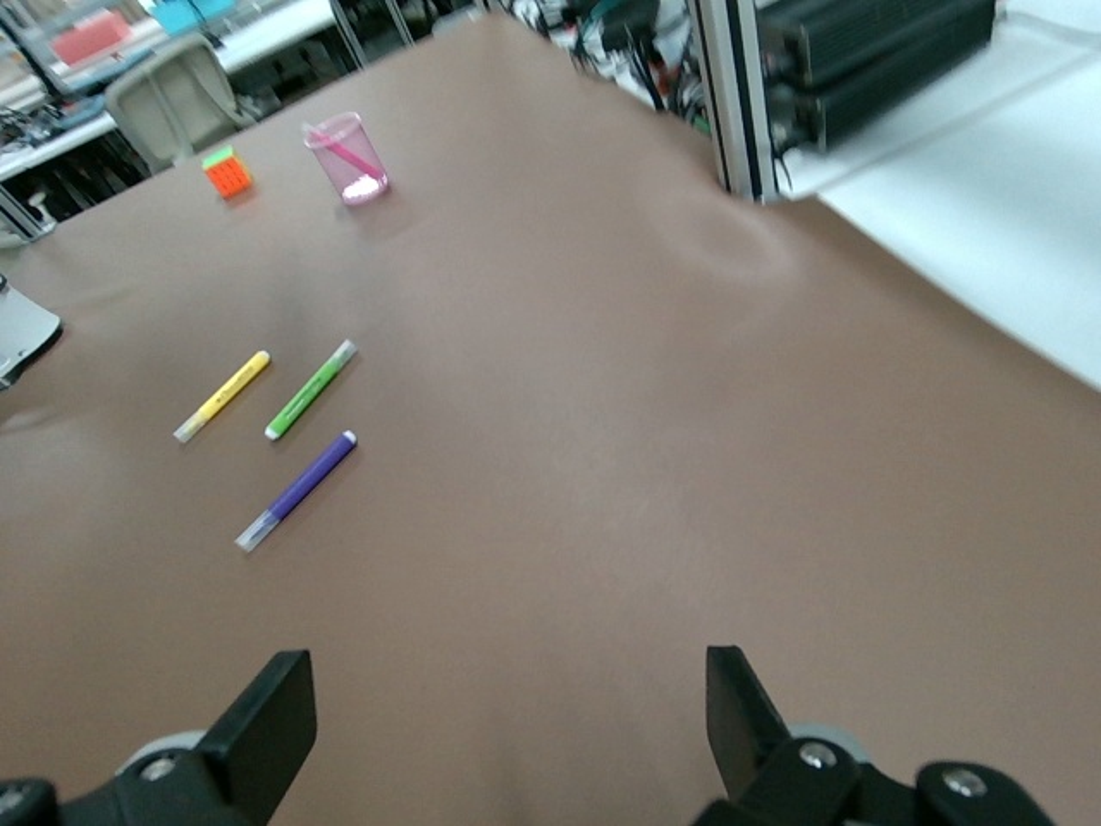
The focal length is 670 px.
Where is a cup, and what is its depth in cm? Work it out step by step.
Pixel: (338, 141)
Edge pixels: (327, 119), (366, 200)
Span in pixels = sqrt((366 - 327)**2 + (200 - 119)**2) = 90 px
Real span ~ 12.6 cm
Distance = focal length * real span / span in pixels = 670 * 12.6 / 90 = 93.8 cm
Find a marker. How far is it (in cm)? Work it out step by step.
Pixel: (341, 446)
Edge pixels: (240, 547), (353, 434)
Span in pixels = sqrt((353 - 240)**2 + (547 - 434)**2) = 160 px
Real span ~ 13.2 cm
Distance = focal length * real span / span in pixels = 670 * 13.2 / 160 = 55.3 cm
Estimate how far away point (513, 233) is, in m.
0.77
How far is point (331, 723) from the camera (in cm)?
42.2
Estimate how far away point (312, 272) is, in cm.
87.5
